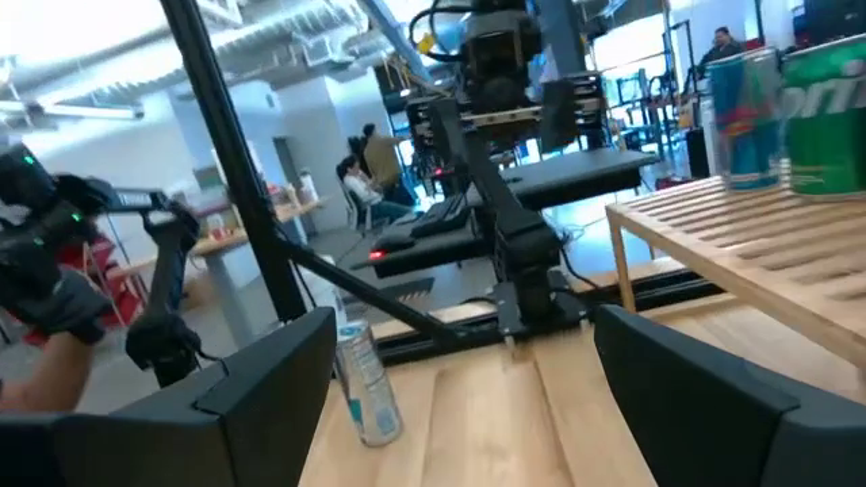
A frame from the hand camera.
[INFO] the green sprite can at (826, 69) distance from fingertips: 39 cm
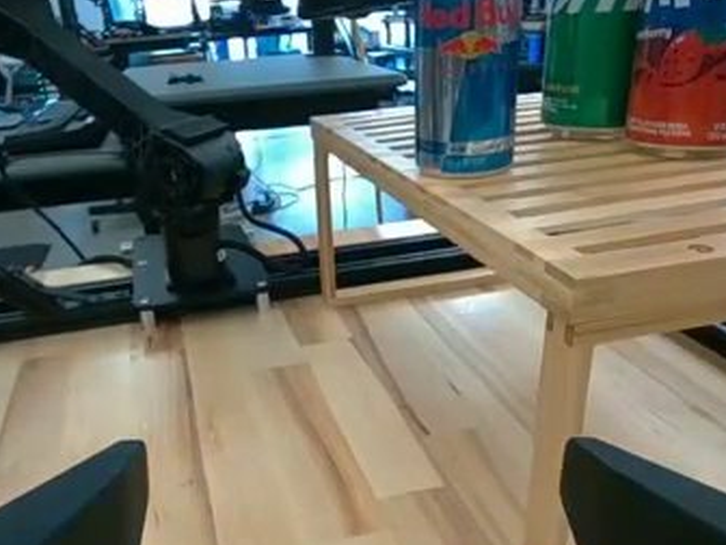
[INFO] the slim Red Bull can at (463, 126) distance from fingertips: 29 cm
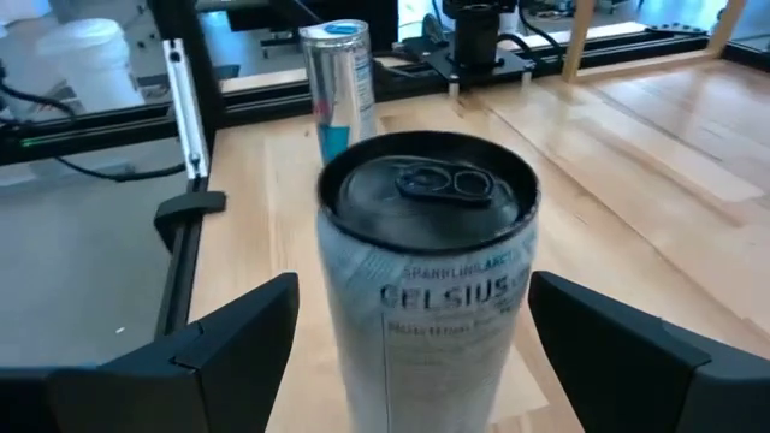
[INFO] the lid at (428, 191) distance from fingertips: 3 cm
